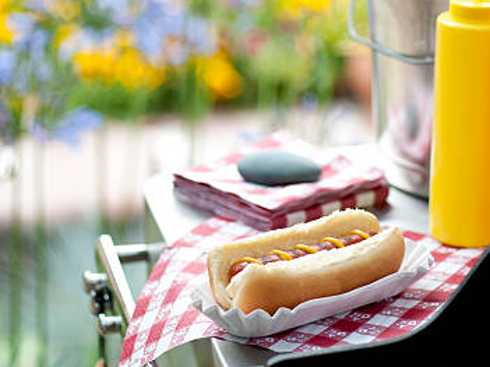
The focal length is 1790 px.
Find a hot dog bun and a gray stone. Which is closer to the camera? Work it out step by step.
Hot dog bun: pixel (305, 270), depth ≈ 130.6 cm
Gray stone: pixel (278, 168), depth ≈ 150.4 cm
Compare the depths: 130.6 < 150.4
Answer: hot dog bun
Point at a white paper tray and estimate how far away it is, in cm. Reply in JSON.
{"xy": [320, 304], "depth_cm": 130.0}
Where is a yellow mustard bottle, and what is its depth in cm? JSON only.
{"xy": [466, 116], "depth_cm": 141.1}
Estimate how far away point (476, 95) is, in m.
1.402
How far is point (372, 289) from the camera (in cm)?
132.2
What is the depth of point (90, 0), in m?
1.980
